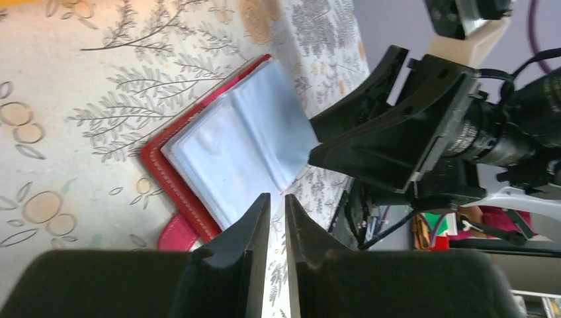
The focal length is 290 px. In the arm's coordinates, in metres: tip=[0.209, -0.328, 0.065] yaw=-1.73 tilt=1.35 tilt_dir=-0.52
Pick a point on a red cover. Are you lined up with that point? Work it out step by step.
Red cover: pixel (192, 208)
Where the gripper would land if lowered vertically: (215, 203)
Error right in the picture ≈ -0.013 m
Error up in the picture ≈ -0.004 m
Picture right, in the arm's axes = (cos(yaw), sin(yaw)) = (cos(-1.73), sin(-1.73)) = (-0.159, -0.987)
Picture up, in the arm's axes = (-sin(yaw), cos(yaw)) = (0.987, -0.159)
Move = error right × picture right + error up × picture up = -0.013 × (-0.159, -0.987) + (-0.004) × (0.987, -0.159) = (-0.002, 0.013) m
Target = tip + move = (0.209, -0.328) + (-0.002, 0.013) = (0.207, -0.315) m
Distance to move = √((-0.002)² + 0.013²) = 0.013 m
Lined up (within 0.02 m)? 0.013 < 0.02, so yes
